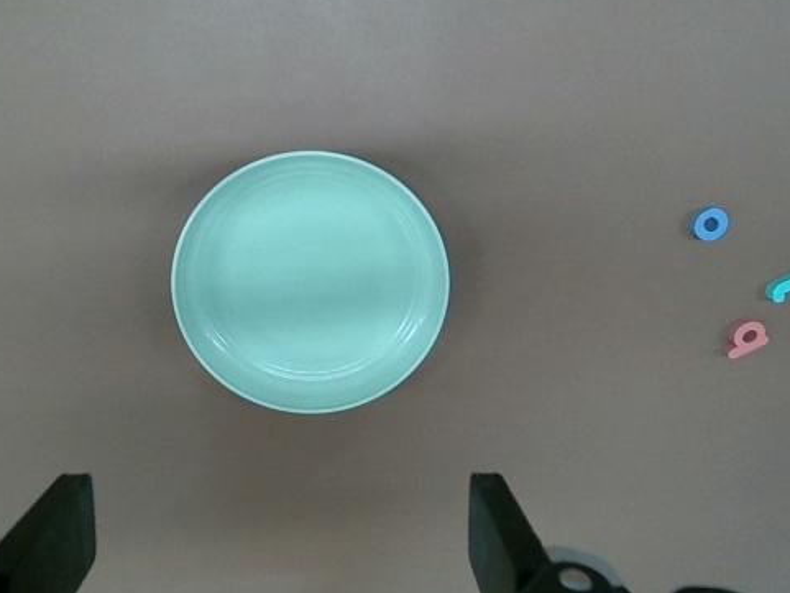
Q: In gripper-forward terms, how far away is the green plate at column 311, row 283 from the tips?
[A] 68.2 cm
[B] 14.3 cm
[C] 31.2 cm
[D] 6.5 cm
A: [C] 31.2 cm
